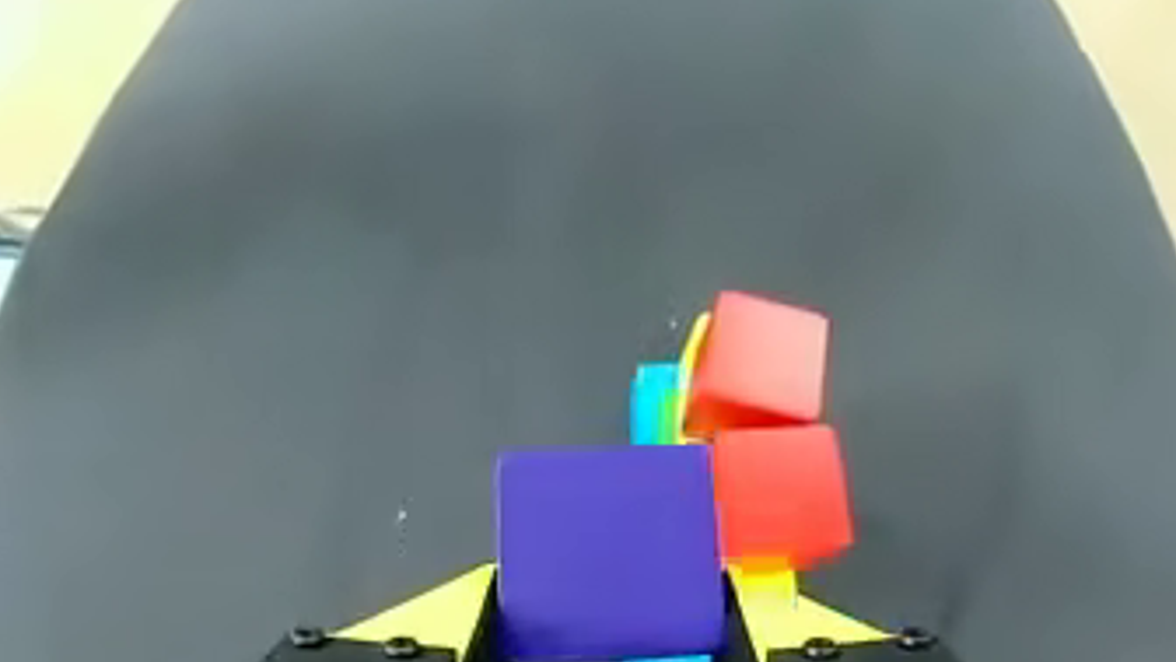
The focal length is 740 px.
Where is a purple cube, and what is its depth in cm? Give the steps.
Pixel: (610, 576)
Opposite edges: (497, 557), (714, 550)
Size in pixels = √((714 - 497)² + (557 - 550)²) = 217 px
Real size ≈ 2.8 cm
Depth = focal length · real size / size in pixels = 740 · 2.8 / 217 = 9.5 cm
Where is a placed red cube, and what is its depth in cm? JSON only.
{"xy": [782, 488], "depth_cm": 16.1}
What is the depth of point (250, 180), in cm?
33.6
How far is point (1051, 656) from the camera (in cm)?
25.3
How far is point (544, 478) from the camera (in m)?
0.097
